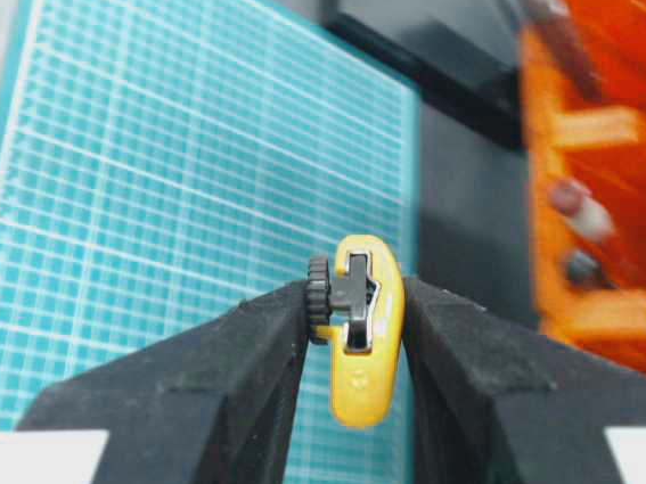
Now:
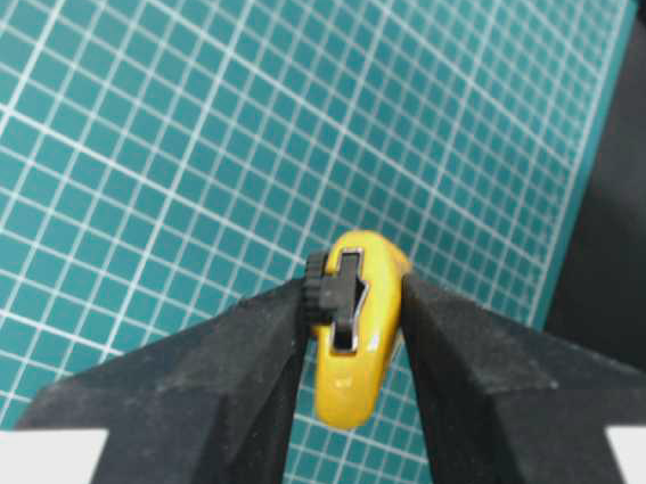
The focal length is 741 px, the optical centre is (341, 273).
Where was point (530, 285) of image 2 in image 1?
hidden
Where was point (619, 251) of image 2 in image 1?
[447, 244]
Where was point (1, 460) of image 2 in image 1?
on the gripper
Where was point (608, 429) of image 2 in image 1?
on the gripper
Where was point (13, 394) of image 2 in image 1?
hidden
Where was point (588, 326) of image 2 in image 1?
hidden
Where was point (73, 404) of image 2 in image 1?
on the gripper
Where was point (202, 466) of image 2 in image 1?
on the gripper
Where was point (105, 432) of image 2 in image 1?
on the gripper
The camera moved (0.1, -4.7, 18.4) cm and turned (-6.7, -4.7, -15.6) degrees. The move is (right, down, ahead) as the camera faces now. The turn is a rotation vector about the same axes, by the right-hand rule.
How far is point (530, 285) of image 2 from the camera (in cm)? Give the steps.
In image 1: hidden, so can't triangulate
Depth by eye ≈ 32.3 cm
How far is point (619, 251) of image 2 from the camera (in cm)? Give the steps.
In image 1: (447, 244)
Lens distortion: small
Corrected for the turn = (447, 244) rotated by (6.7, 4.7, 15.6) degrees = (526, 195)
Disparity in x = 526 - 619 = -93 px
Pixels from centre = 526 - 341 = 185 px
Depth = (focal length × move right - pixels from centre × move ahead) / disparity = (741 × 0.1 - 185 × 18.4) / (-93) = (74.1 - 3404) / (-93) = -3329.9 / (-93) = 35.8 cm
